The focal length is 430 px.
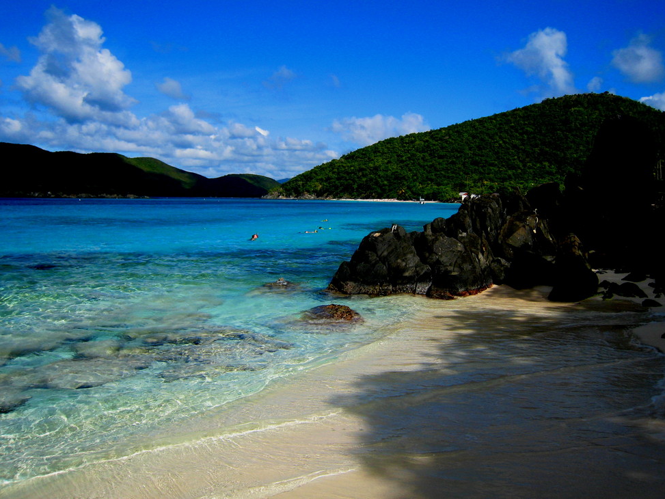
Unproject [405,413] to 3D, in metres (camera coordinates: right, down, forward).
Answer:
(0.80, 1.80, 4.73)

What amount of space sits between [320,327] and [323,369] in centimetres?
233

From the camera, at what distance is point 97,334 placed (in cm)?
826

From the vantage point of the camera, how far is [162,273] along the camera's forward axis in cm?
1532

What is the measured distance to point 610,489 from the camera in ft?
10.4

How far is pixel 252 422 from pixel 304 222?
42.1 m

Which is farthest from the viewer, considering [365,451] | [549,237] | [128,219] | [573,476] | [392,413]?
[128,219]

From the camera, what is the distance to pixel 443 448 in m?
3.92

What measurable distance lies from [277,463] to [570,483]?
7.83 feet

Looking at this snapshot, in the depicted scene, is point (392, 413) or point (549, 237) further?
point (549, 237)

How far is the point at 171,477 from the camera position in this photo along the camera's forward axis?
148 inches

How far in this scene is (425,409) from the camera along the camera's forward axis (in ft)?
15.7

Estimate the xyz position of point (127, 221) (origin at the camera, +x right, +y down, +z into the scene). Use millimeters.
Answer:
(-21741, -2917, 45536)

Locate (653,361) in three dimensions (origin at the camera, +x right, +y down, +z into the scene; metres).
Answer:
(4.41, 1.54, 5.94)

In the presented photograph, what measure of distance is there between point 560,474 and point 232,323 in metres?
6.93

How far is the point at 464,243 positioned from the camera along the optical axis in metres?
12.9

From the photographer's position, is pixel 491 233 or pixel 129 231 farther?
pixel 129 231

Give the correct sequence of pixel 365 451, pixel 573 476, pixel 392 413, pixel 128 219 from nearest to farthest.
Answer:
pixel 573 476, pixel 365 451, pixel 392 413, pixel 128 219

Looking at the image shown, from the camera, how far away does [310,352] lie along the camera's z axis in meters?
7.23

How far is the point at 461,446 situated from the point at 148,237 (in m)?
29.0

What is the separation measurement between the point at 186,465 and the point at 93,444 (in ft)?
3.96

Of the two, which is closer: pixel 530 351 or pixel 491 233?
pixel 530 351

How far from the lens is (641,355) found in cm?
625
